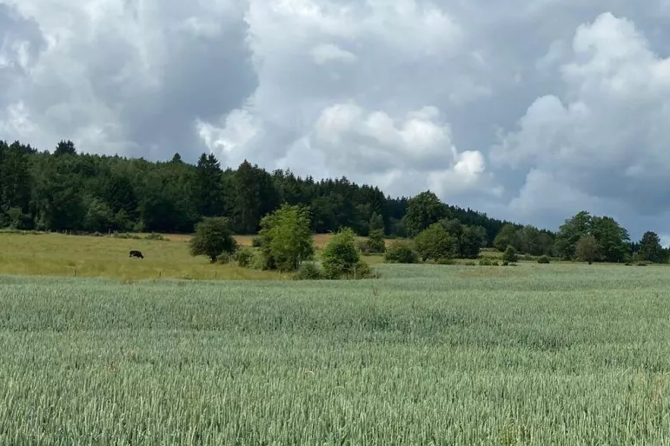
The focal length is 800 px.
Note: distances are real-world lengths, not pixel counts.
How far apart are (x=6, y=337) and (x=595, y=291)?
29772 millimetres

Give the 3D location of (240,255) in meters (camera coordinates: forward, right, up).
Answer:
(75.01, -8.27, -2.89)

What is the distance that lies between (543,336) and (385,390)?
11.6m

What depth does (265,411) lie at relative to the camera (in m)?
10.7

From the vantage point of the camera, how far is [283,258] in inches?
2675

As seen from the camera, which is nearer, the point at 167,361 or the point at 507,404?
the point at 507,404

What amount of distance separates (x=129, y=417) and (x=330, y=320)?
16.6 meters

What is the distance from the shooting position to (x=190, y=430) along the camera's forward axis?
354 inches

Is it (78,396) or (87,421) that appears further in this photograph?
(78,396)

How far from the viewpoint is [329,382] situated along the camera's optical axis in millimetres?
13592

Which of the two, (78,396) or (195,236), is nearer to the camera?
(78,396)

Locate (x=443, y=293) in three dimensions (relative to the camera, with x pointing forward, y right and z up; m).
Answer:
(38.00, 5.26, -3.39)

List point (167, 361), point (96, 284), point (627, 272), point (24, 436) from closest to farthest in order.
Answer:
1. point (24, 436)
2. point (167, 361)
3. point (96, 284)
4. point (627, 272)

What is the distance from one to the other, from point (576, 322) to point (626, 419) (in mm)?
16152

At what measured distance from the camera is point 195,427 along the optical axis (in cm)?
977

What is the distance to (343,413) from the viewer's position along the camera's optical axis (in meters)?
10.4

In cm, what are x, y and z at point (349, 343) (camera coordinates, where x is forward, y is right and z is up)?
(2099, 45, -312)

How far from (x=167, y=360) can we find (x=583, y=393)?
28.0 feet

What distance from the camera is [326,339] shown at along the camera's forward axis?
72.0ft

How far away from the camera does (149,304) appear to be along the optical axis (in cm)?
3112

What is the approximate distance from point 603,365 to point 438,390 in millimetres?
6316

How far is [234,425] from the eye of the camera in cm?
987

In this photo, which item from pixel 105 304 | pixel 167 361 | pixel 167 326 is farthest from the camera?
pixel 105 304
